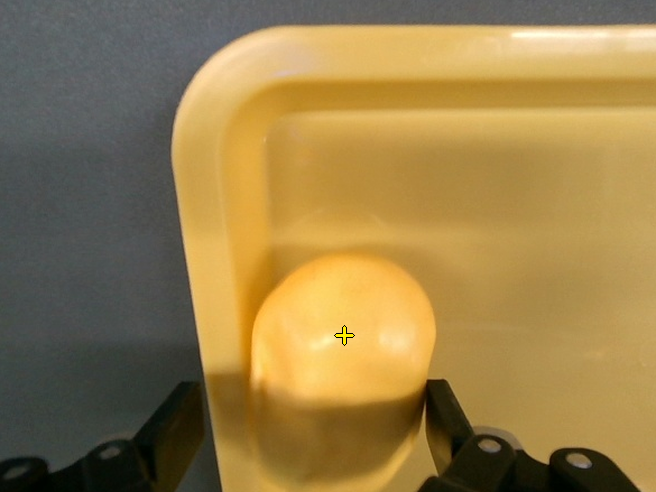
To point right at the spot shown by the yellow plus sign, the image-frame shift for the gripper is up.
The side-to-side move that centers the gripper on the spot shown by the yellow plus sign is 1 cm to the right.
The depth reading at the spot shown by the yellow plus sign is 13 cm.
